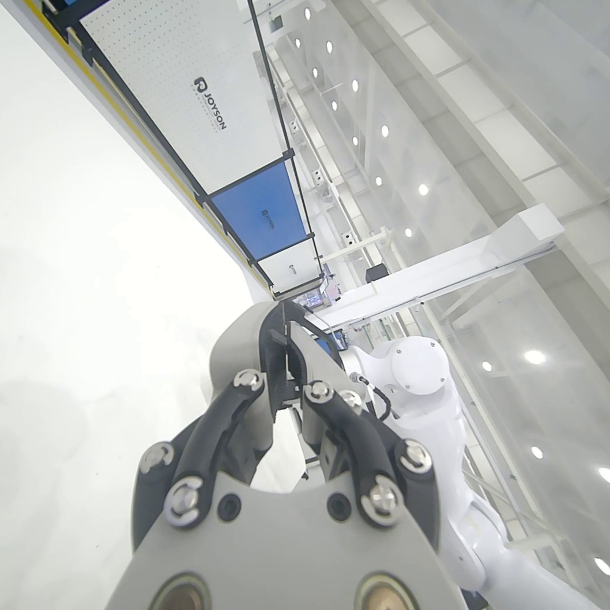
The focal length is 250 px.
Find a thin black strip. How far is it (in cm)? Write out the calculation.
Location: (287, 155)
Edges: (212, 198), (293, 151)
Size in pixels = sqrt((293 - 212)**2 + (198 - 151)**2) = 94 px
Real size ~ 70.4 cm
Depth = focal length * real size / size in pixels = 250 * 70.4 / 94 = 187.2 cm
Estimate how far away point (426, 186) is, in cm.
375.2
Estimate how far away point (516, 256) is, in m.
2.594
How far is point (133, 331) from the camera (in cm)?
25.5
